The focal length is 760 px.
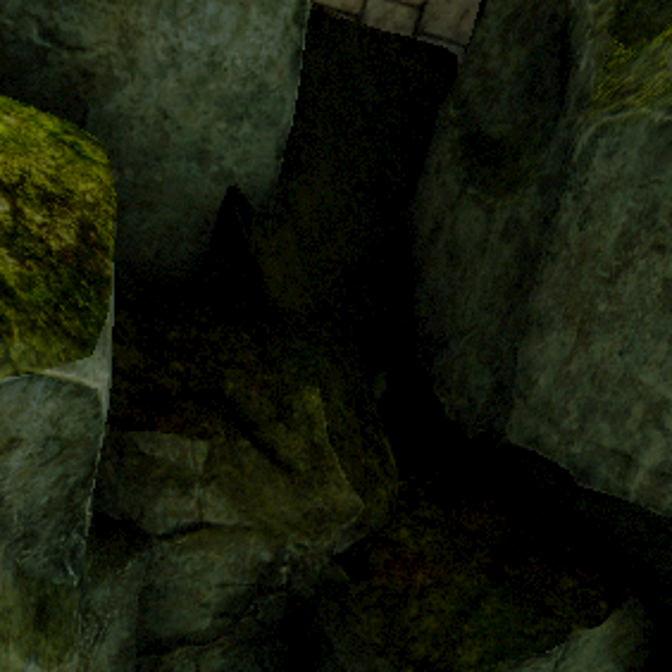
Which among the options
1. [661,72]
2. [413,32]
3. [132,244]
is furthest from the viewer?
[413,32]

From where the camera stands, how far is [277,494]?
3.53m

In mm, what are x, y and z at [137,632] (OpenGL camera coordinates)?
(-957, -1424, -3448)

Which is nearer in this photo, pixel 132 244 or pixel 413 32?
pixel 132 244

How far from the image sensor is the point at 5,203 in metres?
2.41

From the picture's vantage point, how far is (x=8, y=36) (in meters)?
3.05

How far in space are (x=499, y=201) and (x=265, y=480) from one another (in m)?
1.92

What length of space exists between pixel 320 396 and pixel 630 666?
7.19ft

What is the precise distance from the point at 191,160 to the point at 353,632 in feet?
7.58

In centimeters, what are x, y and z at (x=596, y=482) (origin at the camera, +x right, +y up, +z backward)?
(107, -63, -322)

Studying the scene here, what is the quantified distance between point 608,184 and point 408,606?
198 cm

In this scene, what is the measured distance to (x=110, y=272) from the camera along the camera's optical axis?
2535 mm

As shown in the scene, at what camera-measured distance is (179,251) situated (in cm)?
380

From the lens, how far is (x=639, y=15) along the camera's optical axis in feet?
11.8

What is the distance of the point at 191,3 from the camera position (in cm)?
332

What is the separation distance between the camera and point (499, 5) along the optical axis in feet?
14.5

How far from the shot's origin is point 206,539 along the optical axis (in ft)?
11.2

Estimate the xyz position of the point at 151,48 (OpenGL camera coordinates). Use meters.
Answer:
(-0.79, 1.19, -3.31)

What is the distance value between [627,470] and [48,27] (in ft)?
9.54

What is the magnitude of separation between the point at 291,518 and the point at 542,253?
1.74 metres

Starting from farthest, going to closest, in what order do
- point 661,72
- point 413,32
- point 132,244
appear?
point 413,32, point 132,244, point 661,72
